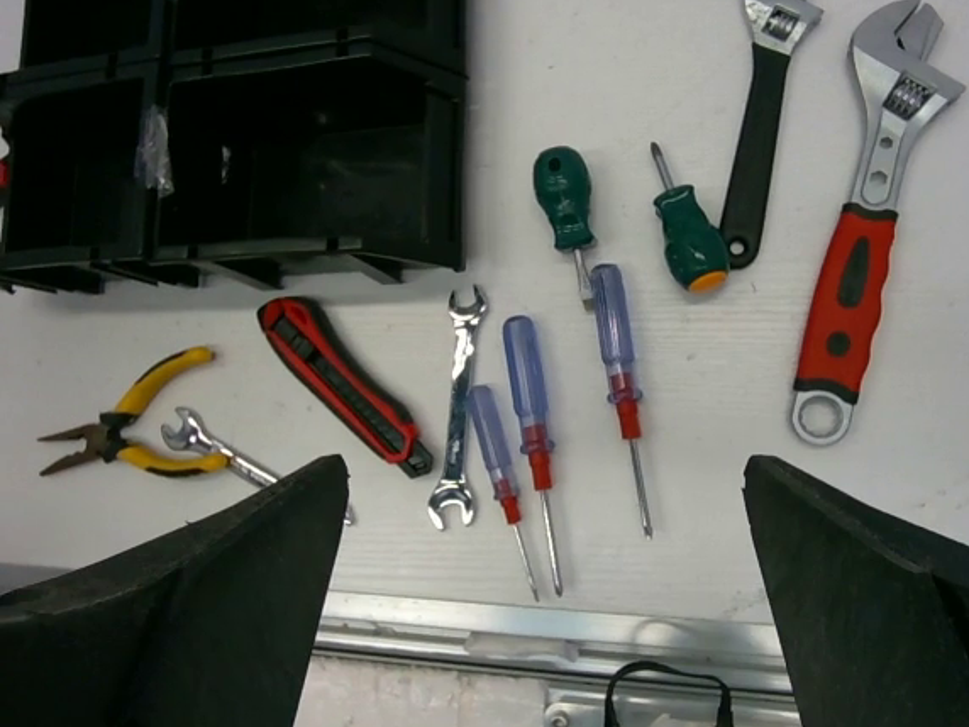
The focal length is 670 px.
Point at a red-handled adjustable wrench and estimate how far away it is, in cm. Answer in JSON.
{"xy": [905, 92], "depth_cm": 36.0}
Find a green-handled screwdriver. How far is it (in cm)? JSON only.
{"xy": [698, 258], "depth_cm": 36.1}
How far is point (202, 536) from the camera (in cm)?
9.8
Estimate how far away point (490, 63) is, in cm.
43.1
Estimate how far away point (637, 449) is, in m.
0.379
